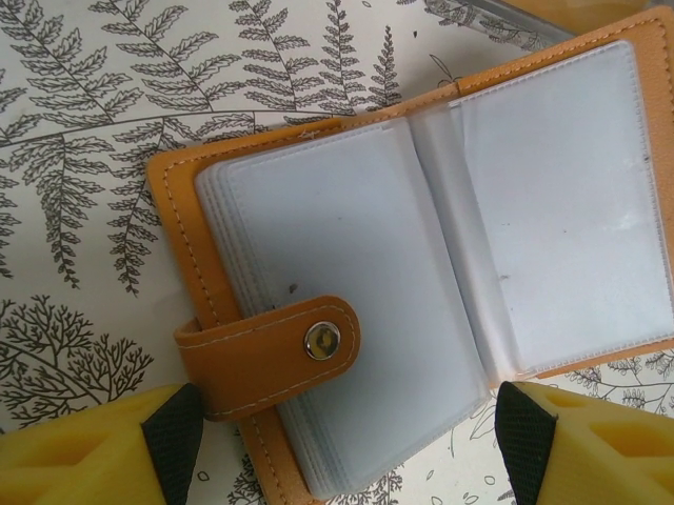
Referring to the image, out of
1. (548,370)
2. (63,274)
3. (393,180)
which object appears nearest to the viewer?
(63,274)

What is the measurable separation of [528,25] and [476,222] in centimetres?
9.8

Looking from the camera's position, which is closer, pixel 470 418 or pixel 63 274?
pixel 63 274

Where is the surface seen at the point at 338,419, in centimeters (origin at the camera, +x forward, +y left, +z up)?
(11.0, 0.1, -4.5)

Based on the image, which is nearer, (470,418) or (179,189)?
(179,189)

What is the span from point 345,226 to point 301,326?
0.030m

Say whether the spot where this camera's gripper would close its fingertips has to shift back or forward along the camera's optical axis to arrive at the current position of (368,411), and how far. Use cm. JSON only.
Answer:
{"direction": "forward", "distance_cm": 2.0}

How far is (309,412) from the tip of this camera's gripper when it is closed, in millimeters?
18

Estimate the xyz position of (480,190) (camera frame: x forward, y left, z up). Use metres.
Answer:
(0.126, -0.043, 0.019)

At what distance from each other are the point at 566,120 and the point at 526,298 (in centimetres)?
5.6

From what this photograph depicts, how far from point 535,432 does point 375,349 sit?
47 millimetres

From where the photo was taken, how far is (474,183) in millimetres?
126

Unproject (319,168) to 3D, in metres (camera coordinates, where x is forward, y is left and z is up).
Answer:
(0.109, 0.006, 0.022)

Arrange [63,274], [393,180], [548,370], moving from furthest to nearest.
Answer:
[548,370] → [393,180] → [63,274]

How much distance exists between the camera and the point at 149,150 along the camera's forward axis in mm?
104

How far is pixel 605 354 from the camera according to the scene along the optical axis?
0.136 metres

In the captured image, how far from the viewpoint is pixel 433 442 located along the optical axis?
0.454 feet

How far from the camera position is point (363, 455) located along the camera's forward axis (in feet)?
0.372

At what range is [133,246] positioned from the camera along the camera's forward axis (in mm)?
101

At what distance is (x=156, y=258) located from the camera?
0.103 meters

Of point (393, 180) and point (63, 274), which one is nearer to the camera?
point (63, 274)

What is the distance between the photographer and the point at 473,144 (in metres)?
0.124

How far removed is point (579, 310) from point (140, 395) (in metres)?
0.129

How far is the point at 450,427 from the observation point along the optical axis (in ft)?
0.417

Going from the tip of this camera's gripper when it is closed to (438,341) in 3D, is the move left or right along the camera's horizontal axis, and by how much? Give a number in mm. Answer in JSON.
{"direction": "right", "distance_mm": 28}

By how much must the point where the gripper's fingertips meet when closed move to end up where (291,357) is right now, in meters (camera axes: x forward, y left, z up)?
(0.005, 0.014, 0.009)

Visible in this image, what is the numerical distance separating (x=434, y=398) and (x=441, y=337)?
18 millimetres
